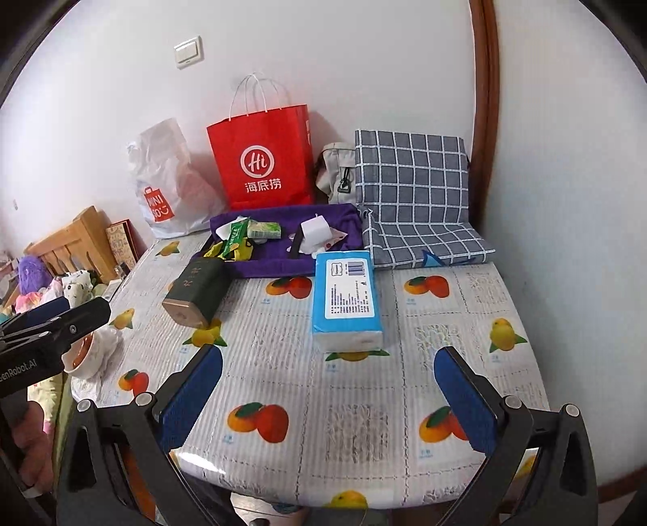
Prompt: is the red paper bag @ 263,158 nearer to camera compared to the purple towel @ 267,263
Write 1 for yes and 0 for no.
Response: 0

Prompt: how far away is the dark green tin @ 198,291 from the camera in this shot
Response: 36.4 cm.

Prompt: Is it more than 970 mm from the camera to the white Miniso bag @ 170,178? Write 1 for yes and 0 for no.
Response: 0

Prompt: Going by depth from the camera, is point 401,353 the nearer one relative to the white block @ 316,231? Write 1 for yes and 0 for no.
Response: 1

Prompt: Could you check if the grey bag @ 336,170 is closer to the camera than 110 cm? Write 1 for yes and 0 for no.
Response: 1

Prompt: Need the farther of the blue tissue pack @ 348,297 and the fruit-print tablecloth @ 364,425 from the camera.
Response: The blue tissue pack.

